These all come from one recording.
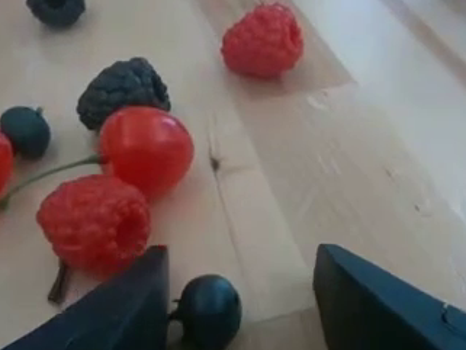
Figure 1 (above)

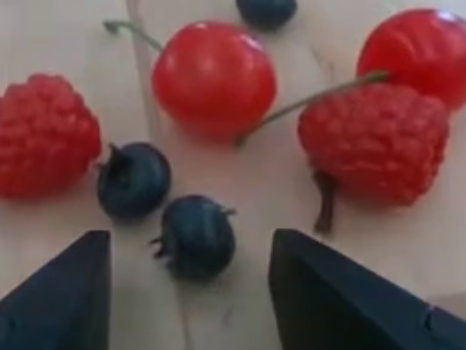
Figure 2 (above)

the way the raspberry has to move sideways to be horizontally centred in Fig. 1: right.
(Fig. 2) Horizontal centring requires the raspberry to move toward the right.
